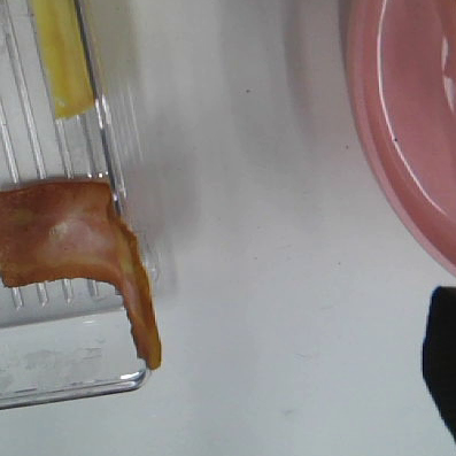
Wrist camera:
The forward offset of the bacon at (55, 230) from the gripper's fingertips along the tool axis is 11.1 cm.
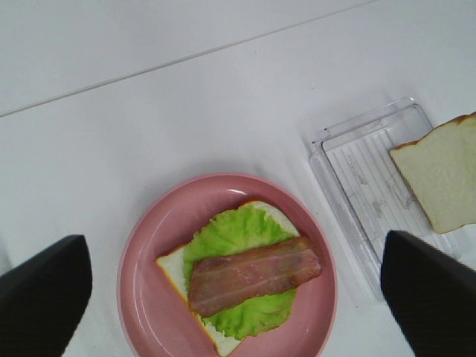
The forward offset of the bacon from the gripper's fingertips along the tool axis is 18.0 cm.
